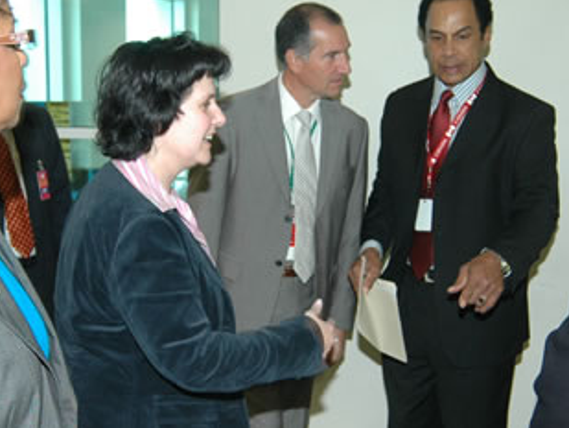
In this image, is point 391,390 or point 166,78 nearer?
point 166,78

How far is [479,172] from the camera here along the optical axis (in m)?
2.55

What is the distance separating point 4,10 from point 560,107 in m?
2.38

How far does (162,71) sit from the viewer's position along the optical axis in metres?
1.59

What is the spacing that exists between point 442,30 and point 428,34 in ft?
0.31

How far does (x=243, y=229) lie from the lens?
2.52 metres

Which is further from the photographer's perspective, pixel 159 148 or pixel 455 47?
pixel 455 47

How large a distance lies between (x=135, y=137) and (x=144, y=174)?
92mm

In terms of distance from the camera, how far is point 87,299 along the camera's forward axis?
1451 mm

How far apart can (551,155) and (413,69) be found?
0.77 metres

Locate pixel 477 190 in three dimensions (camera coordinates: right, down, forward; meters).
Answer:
(0.66, -0.08, 2.55)

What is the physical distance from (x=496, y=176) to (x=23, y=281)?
180 centimetres

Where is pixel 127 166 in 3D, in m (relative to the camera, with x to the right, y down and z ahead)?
(-0.33, -0.10, 1.54)

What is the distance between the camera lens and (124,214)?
1.43 metres

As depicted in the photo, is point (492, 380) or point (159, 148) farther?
point (492, 380)

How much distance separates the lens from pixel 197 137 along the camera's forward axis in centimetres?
162

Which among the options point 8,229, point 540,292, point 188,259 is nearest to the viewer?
point 188,259

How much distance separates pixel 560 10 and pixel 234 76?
1.34 metres

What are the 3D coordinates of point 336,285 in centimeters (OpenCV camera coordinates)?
(19, 27, 274)

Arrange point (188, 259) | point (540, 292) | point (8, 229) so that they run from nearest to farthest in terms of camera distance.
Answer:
point (188, 259)
point (8, 229)
point (540, 292)

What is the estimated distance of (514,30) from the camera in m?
2.96

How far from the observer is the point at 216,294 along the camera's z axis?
5.05ft

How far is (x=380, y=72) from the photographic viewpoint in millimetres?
3136
